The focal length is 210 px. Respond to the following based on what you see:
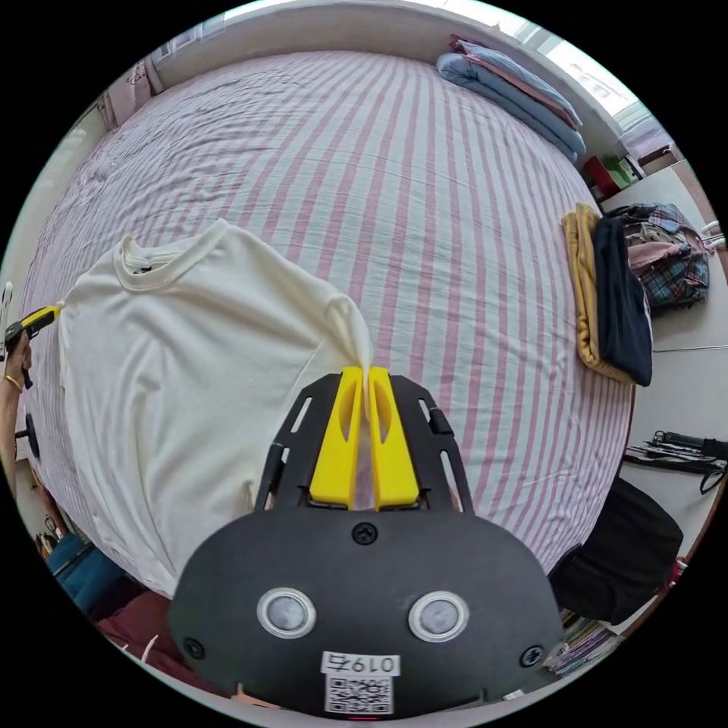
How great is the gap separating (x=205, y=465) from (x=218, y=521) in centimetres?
7.0

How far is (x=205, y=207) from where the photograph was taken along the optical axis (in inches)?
6.60

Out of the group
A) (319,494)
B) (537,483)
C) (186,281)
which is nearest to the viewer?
(319,494)

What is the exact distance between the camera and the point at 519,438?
21.1 cm

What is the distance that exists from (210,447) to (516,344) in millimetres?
349

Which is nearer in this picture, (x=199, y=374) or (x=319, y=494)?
(x=319, y=494)

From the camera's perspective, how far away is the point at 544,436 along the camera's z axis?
0.714 ft

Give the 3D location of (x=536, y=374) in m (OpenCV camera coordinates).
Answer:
(0.214, 0.008, 0.217)

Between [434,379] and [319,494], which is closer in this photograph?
[319,494]

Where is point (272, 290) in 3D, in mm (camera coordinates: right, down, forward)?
(-85, -71, 175)

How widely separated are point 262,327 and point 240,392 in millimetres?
62

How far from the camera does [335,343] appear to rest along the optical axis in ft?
0.60

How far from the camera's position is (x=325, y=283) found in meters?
0.18

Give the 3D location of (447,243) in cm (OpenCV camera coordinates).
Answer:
(9.1, -14.0, 20.5)

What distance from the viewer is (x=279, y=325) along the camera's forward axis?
0.17 m

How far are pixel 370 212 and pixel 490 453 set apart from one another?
297 millimetres

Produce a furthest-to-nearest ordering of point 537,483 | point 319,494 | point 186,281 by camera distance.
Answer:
point 537,483, point 186,281, point 319,494

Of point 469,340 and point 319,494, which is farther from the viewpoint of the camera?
point 469,340

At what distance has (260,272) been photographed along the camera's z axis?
0.568ft

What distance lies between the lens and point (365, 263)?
19.4 centimetres

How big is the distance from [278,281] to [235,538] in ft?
0.62

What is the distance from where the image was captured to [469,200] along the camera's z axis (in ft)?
0.70

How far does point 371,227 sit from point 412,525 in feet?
0.78
